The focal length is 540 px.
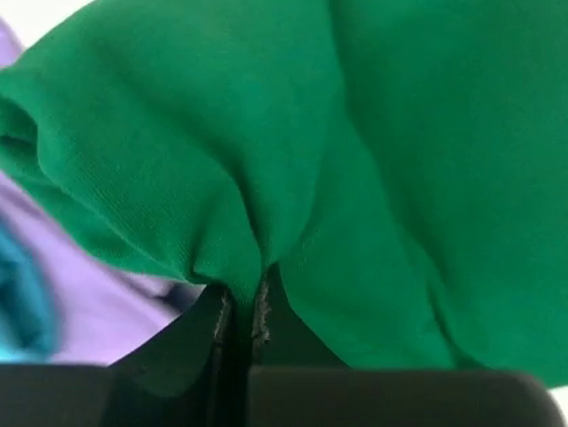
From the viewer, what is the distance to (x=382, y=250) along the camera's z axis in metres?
0.18

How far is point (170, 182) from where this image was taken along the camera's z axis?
12.0 cm

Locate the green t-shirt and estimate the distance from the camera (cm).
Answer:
[421, 106], 18.4 cm

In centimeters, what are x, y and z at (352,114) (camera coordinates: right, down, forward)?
(2.3, -3.4, 18.3)

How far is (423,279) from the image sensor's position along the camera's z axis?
0.623 ft

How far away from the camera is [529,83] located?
0.18 meters

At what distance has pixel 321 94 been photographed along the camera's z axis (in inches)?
6.49

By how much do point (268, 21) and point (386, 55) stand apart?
0.05 meters

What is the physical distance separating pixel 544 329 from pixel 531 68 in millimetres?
92

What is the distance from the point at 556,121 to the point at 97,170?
5.89 inches

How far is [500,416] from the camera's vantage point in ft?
0.11

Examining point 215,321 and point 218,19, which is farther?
point 218,19

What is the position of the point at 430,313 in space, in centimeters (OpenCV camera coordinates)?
(5.2, 3.5, 19.1)

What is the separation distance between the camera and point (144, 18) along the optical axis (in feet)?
0.42

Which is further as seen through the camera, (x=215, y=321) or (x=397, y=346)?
(x=397, y=346)

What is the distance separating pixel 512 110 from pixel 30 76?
14.9 centimetres

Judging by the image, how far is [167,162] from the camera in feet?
0.40

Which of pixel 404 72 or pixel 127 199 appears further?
pixel 404 72
